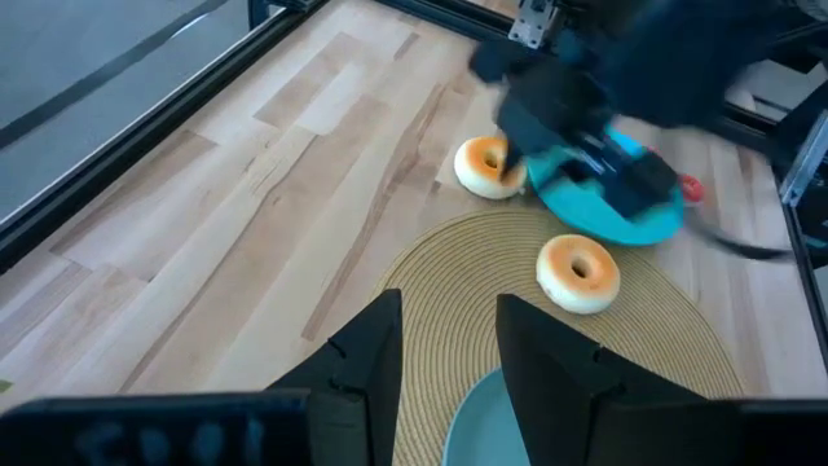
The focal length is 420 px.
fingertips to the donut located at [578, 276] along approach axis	28.6 cm
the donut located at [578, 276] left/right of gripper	right
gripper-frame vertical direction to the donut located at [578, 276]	down
